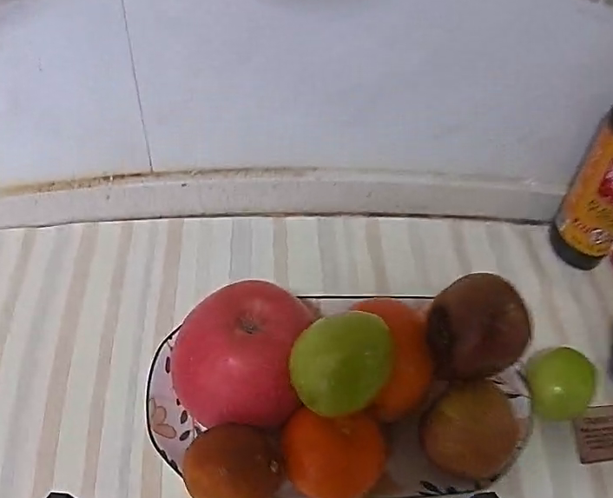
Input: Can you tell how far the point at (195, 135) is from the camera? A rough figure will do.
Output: Maybe 17 inches.
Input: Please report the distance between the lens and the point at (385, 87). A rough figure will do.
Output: About 16 inches.
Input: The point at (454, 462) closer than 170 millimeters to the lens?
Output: No.
